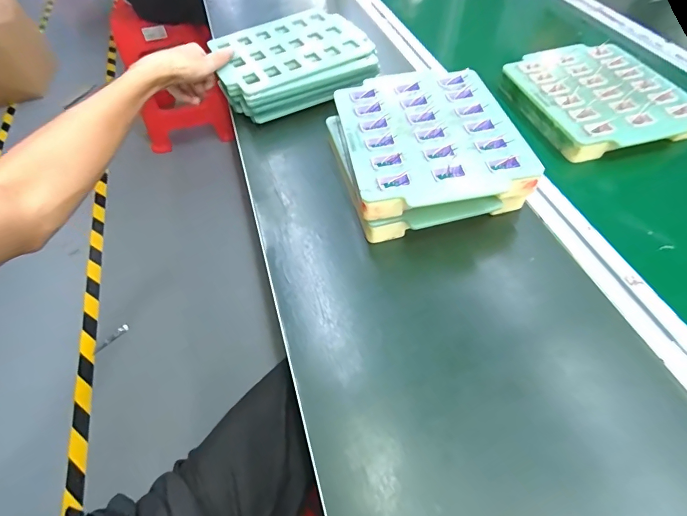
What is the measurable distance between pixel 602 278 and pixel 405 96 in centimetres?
29.2

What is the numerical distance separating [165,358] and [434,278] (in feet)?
3.348

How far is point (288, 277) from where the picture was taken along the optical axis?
1.308 feet

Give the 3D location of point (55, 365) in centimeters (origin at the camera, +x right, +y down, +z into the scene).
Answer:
(-82.2, 30.5, 107.1)

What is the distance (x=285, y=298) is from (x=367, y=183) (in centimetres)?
14.0

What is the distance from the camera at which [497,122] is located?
16.73 inches

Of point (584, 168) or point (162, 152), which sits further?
point (162, 152)

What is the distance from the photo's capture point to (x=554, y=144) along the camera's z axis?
0.517 meters

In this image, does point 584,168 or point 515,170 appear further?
point 584,168

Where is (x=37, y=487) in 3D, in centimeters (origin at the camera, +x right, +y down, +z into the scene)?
(-74.2, 55.6, 89.8)

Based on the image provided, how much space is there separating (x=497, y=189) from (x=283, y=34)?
445 mm

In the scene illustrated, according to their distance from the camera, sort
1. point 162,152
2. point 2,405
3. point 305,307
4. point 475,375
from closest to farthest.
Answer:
1. point 475,375
2. point 305,307
3. point 2,405
4. point 162,152

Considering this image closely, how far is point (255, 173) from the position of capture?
508 mm

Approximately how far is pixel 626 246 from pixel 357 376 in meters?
0.409

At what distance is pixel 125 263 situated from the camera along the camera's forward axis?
4.328ft

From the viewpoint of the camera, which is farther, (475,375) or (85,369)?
(85,369)

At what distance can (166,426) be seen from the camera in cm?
103.6

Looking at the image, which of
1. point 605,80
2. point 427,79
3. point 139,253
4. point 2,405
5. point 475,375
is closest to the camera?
point 475,375

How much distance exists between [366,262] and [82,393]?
1.074 meters

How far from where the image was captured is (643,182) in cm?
51.8

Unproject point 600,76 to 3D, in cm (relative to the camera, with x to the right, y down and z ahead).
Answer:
(35.3, -24.9, 56.1)

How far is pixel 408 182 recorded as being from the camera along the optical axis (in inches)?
15.32

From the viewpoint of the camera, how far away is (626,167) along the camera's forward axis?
0.527 m
